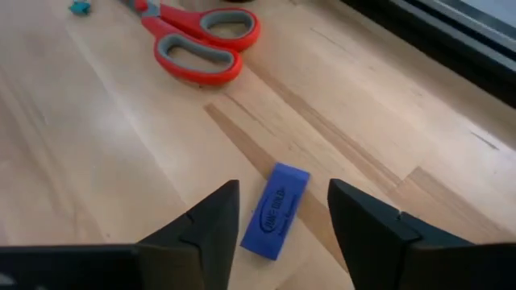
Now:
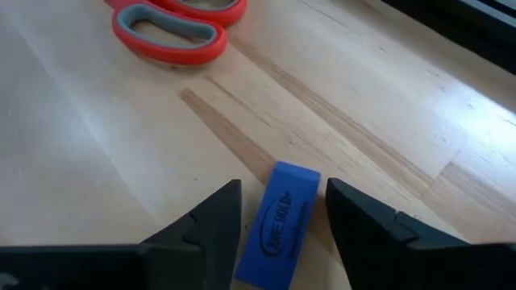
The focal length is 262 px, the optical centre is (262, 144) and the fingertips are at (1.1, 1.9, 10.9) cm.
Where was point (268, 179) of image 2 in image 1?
[269, 176]
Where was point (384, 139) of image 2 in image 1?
[365, 148]
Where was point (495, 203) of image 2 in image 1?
[449, 200]
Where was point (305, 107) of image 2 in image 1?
[304, 120]
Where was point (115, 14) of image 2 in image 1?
[156, 43]
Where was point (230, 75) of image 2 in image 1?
[244, 92]
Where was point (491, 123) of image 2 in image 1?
[458, 136]
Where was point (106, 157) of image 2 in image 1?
[151, 156]
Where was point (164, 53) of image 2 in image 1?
[192, 76]
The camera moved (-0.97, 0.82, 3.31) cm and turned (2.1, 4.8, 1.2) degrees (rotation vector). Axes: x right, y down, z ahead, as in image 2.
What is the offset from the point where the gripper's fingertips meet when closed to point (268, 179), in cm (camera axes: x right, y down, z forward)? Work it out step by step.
Match in image 1: (269, 176)
Lens distortion: small
Corrected for the turn = (269, 176) rotated by (-2.1, -4.8, -1.2) degrees = (248, 186)
Shift in x = 248 - 268 = -20 px
Pixels from centre = 248 - 262 = -14 px
Depth = (focal length · move right - pixels from centre · move ahead) / shift = (262 · (-0.97) - (-14) · 3.31) / (-20) = (-254.14 - (-46.34)) / (-20) = -207.8 / (-20) = 10.4 cm
Right of the camera = (x - centre x) · depth / focal length = (268 - 262) · 10.4 / 262 = 0.2 cm
Down from the camera = (y - centre y) · depth / focal length = (179 - 144) · 10.4 / 262 = 1.4 cm
From the fingertips = (right, down, depth) - fingertips = (0.2, 1.4, 10.4) - (1.1, 1.9, 10.9) = (-0.9, -0.5, -0.5) cm
Between the fingers? yes
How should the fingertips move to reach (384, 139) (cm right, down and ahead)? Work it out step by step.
Match in image 1: (365, 148)
Lens distortion: small
Corrected for the turn = (365, 148) rotated by (-2.1, -4.8, -1.2) degrees = (341, 155)
Shift in x = 341 - 384 = -43 px
Pixels from centre = 341 - 262 = 79 px
Depth = (focal length · move right - pixels from centre · move ahead) / shift = (262 · (-0.97) - 79 · 3.31) / (-43) = (-254.14 - 261.49) / (-43) = -515.63 / (-43) = 12.0 cm
Right of the camera = (x - centre x) · depth / focal length = (384 - 262) · 12.0 / 262 = 5.6 cm
Down from the camera = (y - centre y) · depth / focal length = (139 - 144) · 12.0 / 262 = -0.2 cm
From the fingertips = (right, down, depth) - fingertips = (5.6, -0.2, 12.0) - (1.1, 1.9, 10.9) = (4.5, -2.1, 1.1) cm
Between the fingers? no
